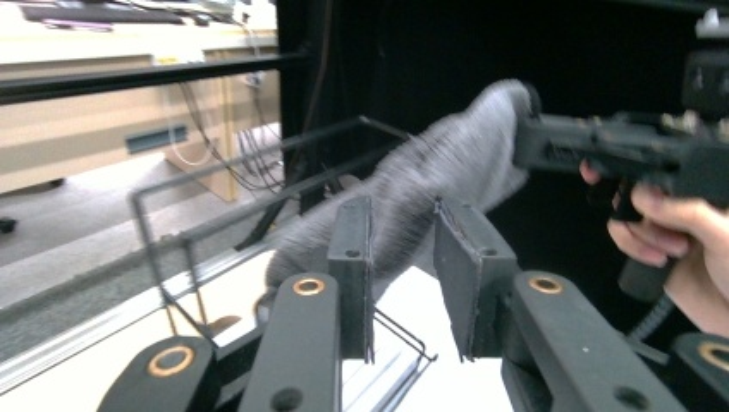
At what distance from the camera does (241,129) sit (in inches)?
61.23

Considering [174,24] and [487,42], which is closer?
[487,42]

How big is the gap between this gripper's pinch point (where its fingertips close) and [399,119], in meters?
1.31

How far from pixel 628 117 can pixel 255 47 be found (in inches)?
56.01

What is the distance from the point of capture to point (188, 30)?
1.22 metres

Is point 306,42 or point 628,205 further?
point 306,42

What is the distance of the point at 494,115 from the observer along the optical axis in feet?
0.60

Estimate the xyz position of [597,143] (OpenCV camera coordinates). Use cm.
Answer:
(12.4, -3.3, 19.5)

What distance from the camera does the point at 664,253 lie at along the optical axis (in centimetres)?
21.8

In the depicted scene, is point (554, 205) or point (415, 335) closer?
point (415, 335)

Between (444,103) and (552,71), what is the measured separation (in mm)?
345

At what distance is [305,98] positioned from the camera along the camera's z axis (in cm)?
135.8

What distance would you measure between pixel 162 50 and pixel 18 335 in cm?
92.7

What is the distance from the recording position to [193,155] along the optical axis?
57.90 inches

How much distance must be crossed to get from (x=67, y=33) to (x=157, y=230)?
2.406 feet

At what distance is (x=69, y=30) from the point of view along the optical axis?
1019 millimetres

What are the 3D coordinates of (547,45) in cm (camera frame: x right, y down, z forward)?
(48.2, -41.8, 96.4)

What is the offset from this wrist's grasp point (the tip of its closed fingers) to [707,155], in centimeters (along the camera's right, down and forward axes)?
(15.0, -3.0, 6.0)

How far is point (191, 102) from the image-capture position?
1.35m

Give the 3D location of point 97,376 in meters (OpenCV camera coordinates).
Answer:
(-0.278, 0.180, 0.386)

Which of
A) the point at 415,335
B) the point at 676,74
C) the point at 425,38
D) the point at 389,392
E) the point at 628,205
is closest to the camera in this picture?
the point at 628,205

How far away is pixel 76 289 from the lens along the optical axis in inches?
46.49

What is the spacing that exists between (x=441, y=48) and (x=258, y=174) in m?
1.07

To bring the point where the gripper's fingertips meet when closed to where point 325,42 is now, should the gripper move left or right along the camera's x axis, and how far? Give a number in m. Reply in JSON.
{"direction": "left", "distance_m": 0.134}

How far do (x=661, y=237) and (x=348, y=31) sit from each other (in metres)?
1.26

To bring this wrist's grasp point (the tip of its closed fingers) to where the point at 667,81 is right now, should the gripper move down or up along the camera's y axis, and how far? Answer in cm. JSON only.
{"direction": "up", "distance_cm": 28.7}

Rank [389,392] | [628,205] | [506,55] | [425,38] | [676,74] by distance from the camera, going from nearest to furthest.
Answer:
[628,205] → [389,392] → [676,74] → [506,55] → [425,38]
